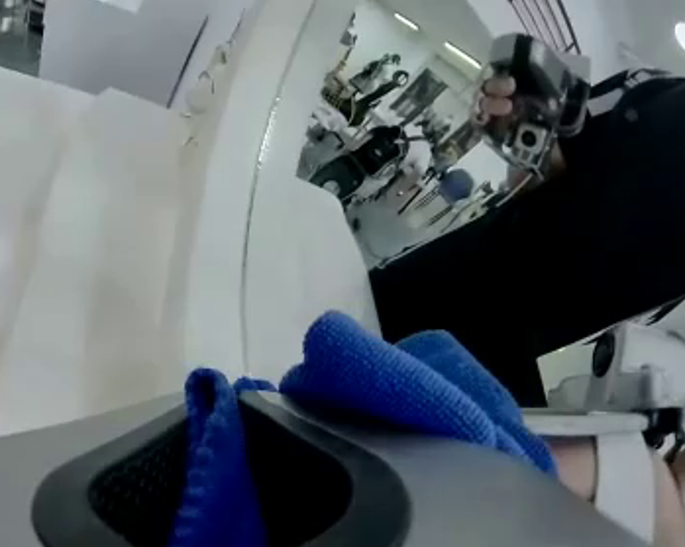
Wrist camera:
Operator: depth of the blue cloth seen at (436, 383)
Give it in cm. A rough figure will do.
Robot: 9 cm.
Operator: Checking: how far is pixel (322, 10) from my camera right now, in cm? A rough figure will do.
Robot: 18 cm.
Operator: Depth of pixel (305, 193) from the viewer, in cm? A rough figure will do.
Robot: 65 cm.
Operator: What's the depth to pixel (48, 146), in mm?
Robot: 242 mm.
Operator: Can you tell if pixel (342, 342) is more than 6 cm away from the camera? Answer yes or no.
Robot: Yes.
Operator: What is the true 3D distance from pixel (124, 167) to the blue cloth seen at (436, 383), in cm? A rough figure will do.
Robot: 34 cm.
